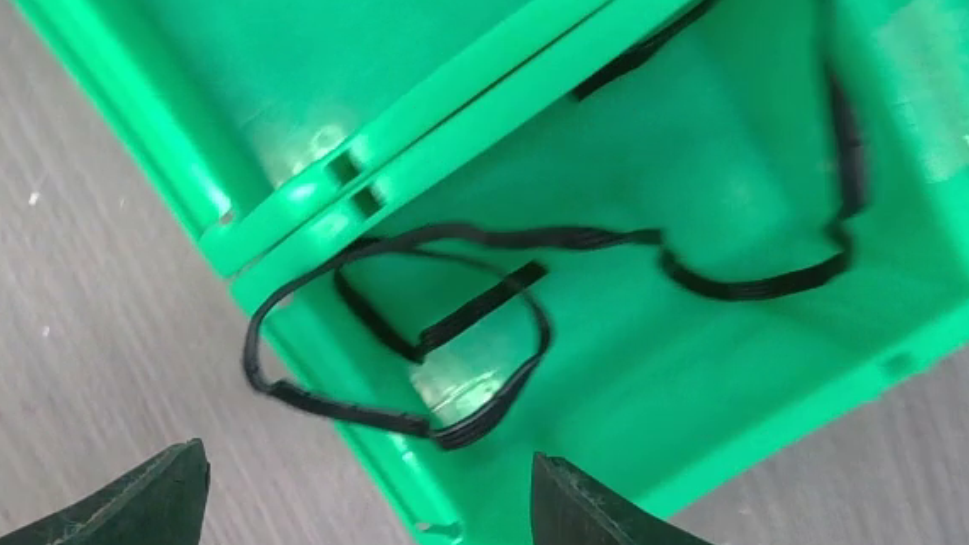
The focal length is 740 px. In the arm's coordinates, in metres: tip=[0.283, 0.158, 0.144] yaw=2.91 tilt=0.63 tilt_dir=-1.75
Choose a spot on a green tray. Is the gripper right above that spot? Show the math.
Green tray: at (708, 415)
Where the gripper would land: (381, 359)
Error right in the image ~ 0.096 m
Error up in the image ~ -0.008 m
Image right, in the arm's axes = (cos(yaw), sin(yaw)) = (cos(2.91), sin(2.91)) = (-0.973, 0.230)
Image up, in the arm's axes = (-sin(yaw), cos(yaw)) = (-0.230, -0.973)
Move = error right * image right + error up * image up = 0.096 * (-0.973, 0.230) + (-0.008) * (-0.230, -0.973) = (-0.092, 0.030) m
New position = tip + move = (0.283, 0.158) + (-0.092, 0.030) = (0.191, 0.188) m
Length of the move = sqrt((-0.092)**2 + 0.030**2) = 0.097 m
Lined up (within 0.02 m)? 0.097 >= 0.02, so no
